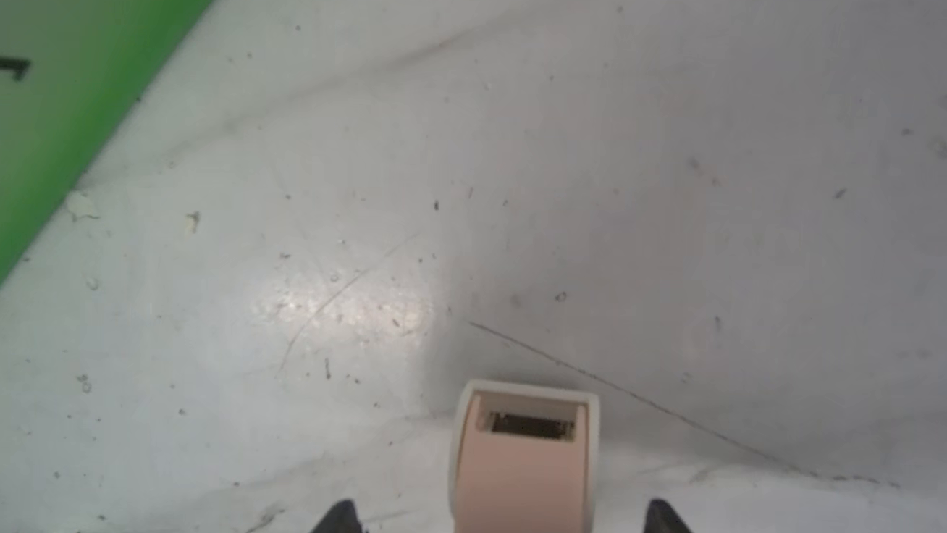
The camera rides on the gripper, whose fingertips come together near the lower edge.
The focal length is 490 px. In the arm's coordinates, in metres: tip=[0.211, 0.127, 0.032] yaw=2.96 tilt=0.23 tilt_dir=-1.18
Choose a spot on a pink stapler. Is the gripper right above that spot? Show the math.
Pink stapler: pixel (514, 531)
Where the gripper would land: (504, 527)
Gap right in the picture ≈ 0.002 m
Gap up in the picture ≈ 0.004 m
Picture right, in the arm's axes = (cos(yaw), sin(yaw)) = (cos(2.96), sin(2.96)) = (-0.984, 0.181)
Picture up, in the arm's axes = (-sin(yaw), cos(yaw)) = (-0.181, -0.984)
Move = gap right * picture right + gap up * picture up = 0.002 * (-0.984, 0.181) + 0.004 * (-0.181, -0.984) = (-0.003, -0.004) m
New position = tip + move = (0.211, 0.127) + (-0.003, -0.004) = (0.208, 0.123) m
Length of the move = sqrt((-0.003)^2 + (-0.004)^2) = 0.005 m
Lined up (within 0.02 m)? 0.005 < 0.02, so yes
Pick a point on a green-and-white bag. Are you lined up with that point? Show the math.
Green-and-white bag: pixel (51, 5)
Where the gripper would land: (504, 527)
Gap right in the picture ≈ -0.068 m
Gap up in the picture ≈ 0.087 m
Picture right, in the arm's axes = (cos(yaw), sin(yaw)) = (cos(2.96), sin(2.96)) = (-0.984, 0.181)
Picture up, in the arm's axes = (-sin(yaw), cos(yaw)) = (-0.181, -0.984)
Move = gap right * picture right + gap up * picture up = -0.068 * (-0.984, 0.181) + 0.087 * (-0.181, -0.984) = (0.051, -0.098) m
New position = tip + move = (0.211, 0.127) + (0.051, -0.098) = (0.262, 0.029) m
Length of the move = sqrt(0.051^2 + (-0.098)^2) = 0.110 m
Lined up (within 0.02 m)? 0.110 >= 0.02, so no
